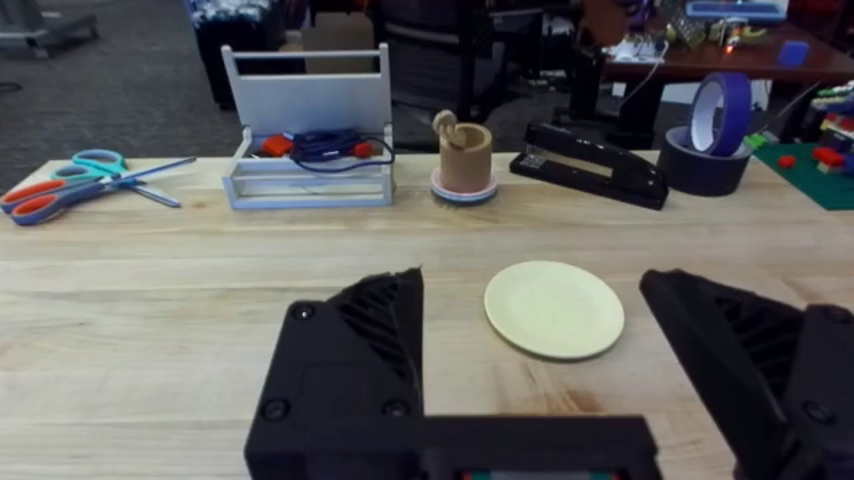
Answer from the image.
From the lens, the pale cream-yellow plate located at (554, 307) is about 42 cm away.
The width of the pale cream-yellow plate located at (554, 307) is 12 cm.
